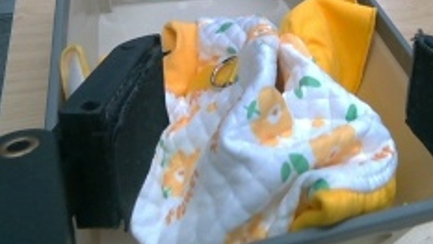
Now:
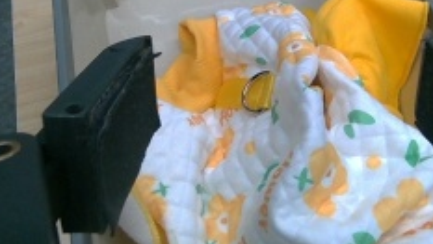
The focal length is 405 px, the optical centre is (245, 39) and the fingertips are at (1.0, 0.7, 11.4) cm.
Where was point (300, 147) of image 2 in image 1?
[252, 85]
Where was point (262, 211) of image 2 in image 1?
[214, 137]
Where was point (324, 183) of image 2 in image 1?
[270, 119]
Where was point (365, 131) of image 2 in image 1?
[312, 93]
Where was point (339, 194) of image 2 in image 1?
[283, 137]
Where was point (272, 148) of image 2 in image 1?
[229, 101]
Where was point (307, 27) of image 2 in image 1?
[274, 24]
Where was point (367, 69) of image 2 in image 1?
[320, 53]
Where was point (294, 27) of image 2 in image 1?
[262, 21]
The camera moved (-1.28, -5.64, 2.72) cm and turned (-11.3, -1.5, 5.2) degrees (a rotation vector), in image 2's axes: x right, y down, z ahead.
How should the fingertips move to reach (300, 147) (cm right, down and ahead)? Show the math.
Same point in image 1: (252, 85)
Lens distortion: small
With the camera's turn undone = (252, 85) rotated by (11.3, 1.5, -5.2) degrees = (263, 4)
Disparity in y = 4 - 147 = -143 px
Pixels from centre = 4 - 39 = -35 px
Depth = (focal length * move down - pixels from centre * move ahead) / disparity = (405 * (-5.64) - (-35) * 2.72) / (-143) = (-2284.2 - (-95.2)) / (-143) = -2189 / (-143) = 15.3 cm
Right of the camera = (x - centre x) * depth / focal length = (300 - 245) * 15.3 / 405 = 2.1 cm
Down from the camera = (y - centre y) * depth / focal length = (147 - 39) * 15.3 / 405 = 4.1 cm
From the fingertips = (right, down, depth) - fingertips = (2.1, 4.1, 15.3) - (1.0, 0.7, 11.4) = (1.1, 3.4, 3.9) cm
If I closed now, would that point be between the fingertips? no
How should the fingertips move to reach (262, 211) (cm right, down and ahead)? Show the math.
Same point in image 1: (214, 137)
Lens distortion: small
With the camera's turn undone = (214, 137) rotated by (11.3, 1.5, -5.2) degrees = (231, 57)
Disparity in y = 57 - 211 = -154 px
Pixels from centre = 57 - 39 = 18 px
Depth = (focal length * move down - pixels from centre * move ahead) / disparity = (405 * (-5.64) - 18 * 2.72) / (-154) = (-2284.2 - 48.96) / (-154) = -2333.16 / (-154) = 15.2 cm
Right of the camera = (x - centre x) * depth / focal length = (262 - 245) * 15.2 / 405 = 0.6 cm
Down from the camera = (y - centre y) * depth / focal length = (211 - 39) * 15.2 / 405 = 6.5 cm
From the fingertips = (right, down, depth) - fingertips = (0.6, 6.5, 15.2) - (1.0, 0.7, 11.4) = (-0.4, 5.8, 3.8) cm
If I closed now, would that point be between the fingertips? no
